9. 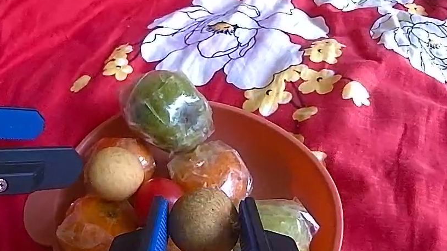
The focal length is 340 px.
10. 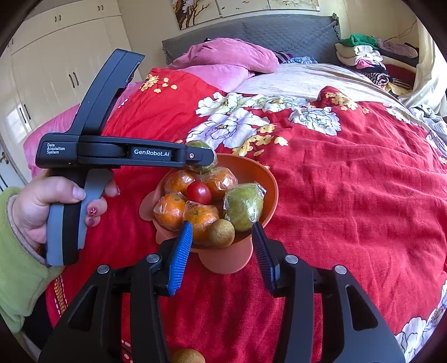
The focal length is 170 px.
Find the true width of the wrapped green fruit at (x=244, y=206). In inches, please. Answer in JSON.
{"answer_in": 1.4}
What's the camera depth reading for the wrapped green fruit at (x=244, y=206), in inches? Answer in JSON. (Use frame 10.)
{"answer_in": 5.8}
